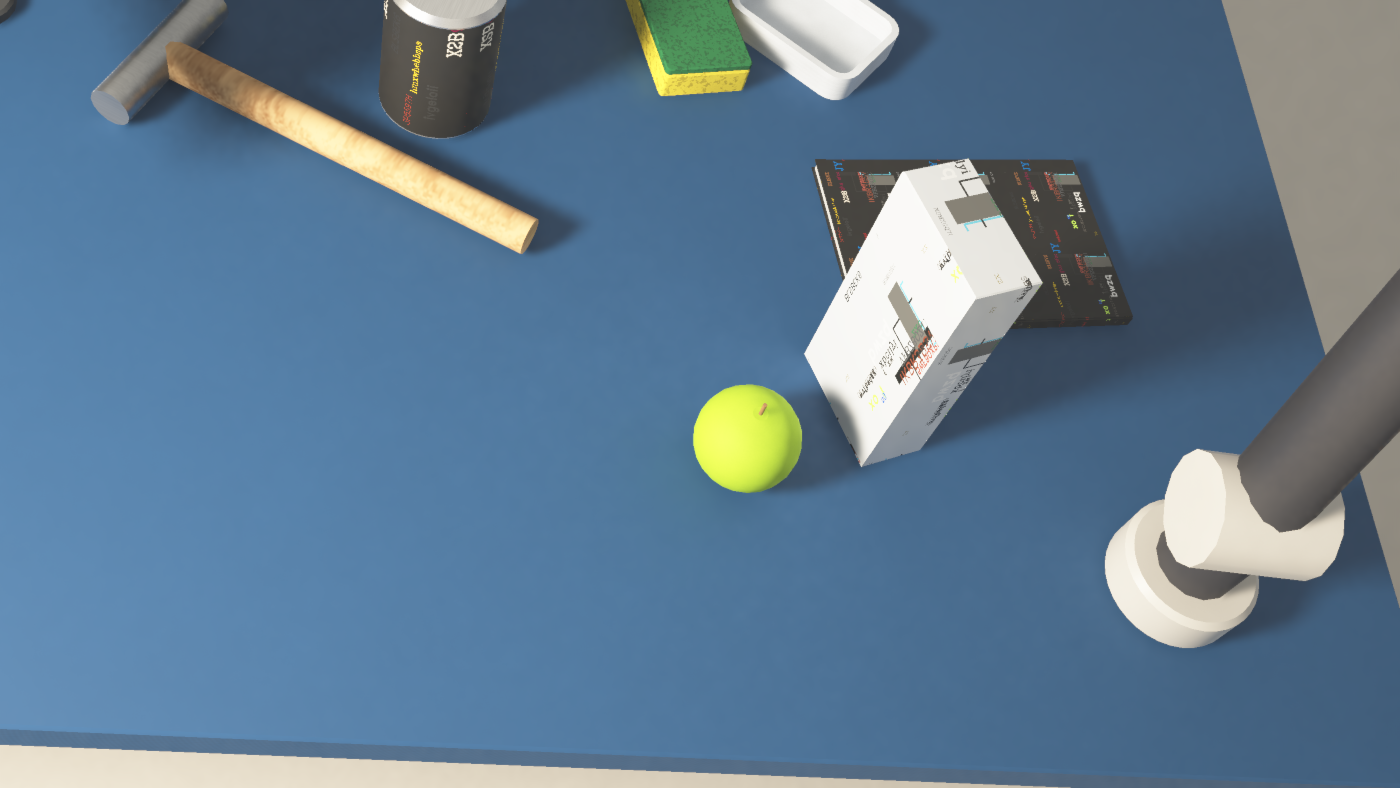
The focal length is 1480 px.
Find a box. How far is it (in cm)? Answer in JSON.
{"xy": [919, 310], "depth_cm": 81.8}
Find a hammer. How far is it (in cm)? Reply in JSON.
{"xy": [293, 121], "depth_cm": 93.1}
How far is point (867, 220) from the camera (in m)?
1.016
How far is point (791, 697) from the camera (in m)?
0.832
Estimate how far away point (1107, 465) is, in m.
0.967
